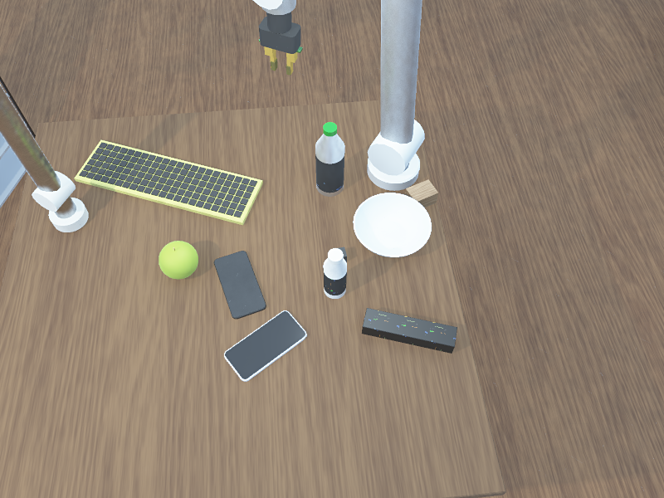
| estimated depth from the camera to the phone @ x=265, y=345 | 1.21 m |
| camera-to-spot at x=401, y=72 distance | 1.17 m |
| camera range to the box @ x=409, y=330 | 1.20 m |
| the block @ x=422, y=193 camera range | 1.38 m |
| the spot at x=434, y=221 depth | 1.38 m |
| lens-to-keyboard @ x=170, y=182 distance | 1.42 m |
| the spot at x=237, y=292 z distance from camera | 1.27 m |
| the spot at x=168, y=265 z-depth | 1.24 m |
